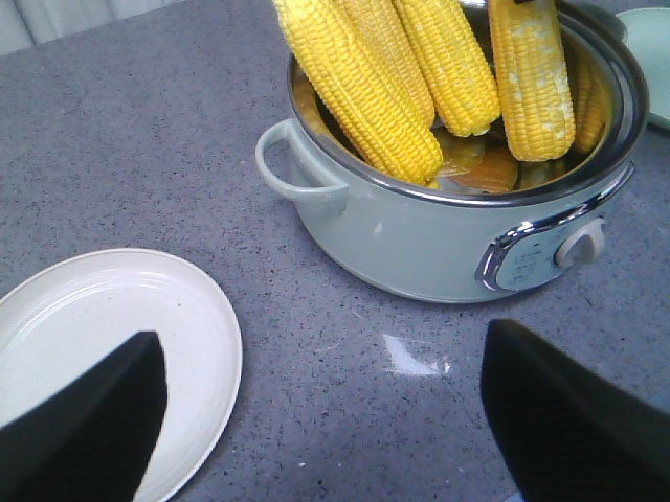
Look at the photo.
Suppose the image is mirrored across its horizontal midline. Is the white plate @ 73,313 then right or left of centre? Format: JSON
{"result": "left"}
Would the corn cob mostly fit inside a crop of the image's left half? Format: JSON
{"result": "no"}
Seen from the camera, would moving leftward make the gripper's sideways miss of the corn cob worse? Format: JSON
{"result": "yes"}
Where, left or right, would the white plate @ 73,313 be in a left-right mirrored copy of the picture? Format: JSON
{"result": "right"}
